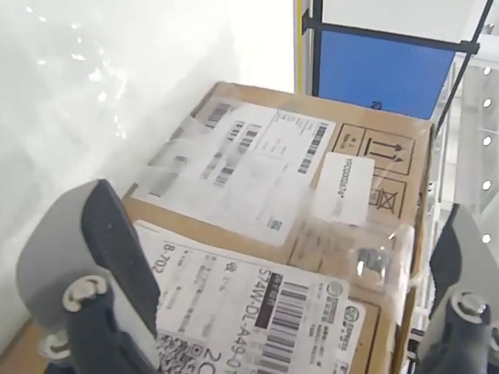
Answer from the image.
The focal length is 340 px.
Prompt: Report the depth value at the box. Give it in m.
Response: The box sits about 0.228 metres away.

Prompt: To pick up the printed label at (346, 179), how wide is it across in m?
Response: Around 0.031 metres, I'd say.

Prompt: Camera distance of the printed label at (346, 179) in m?
Response: I'd estimate 0.208 metres.

